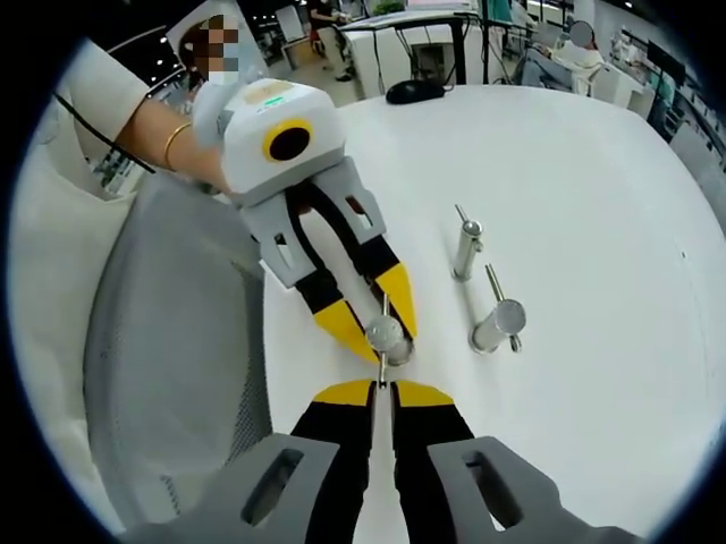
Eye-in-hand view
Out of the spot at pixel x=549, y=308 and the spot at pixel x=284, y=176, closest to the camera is the spot at pixel x=284, y=176.
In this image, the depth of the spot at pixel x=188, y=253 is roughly 185 mm.
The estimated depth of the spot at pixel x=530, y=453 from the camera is 115 mm.
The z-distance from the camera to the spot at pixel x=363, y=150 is 296 mm.
